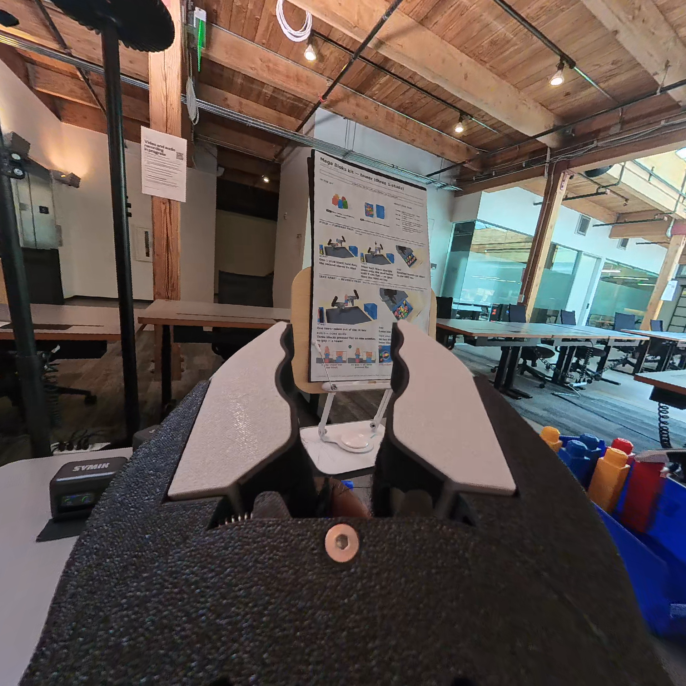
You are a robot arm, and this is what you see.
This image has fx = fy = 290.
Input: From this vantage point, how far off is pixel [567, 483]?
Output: It's 6.2 cm away.
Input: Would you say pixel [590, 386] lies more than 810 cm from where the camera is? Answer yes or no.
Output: No.
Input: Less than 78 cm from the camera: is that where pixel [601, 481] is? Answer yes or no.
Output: Yes.
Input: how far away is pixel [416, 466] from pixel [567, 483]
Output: Looks like 3.2 cm.
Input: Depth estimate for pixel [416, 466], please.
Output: The camera is 6.7 cm from pixel [416, 466].
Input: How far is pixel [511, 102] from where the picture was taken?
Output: Depth: 338.7 cm.
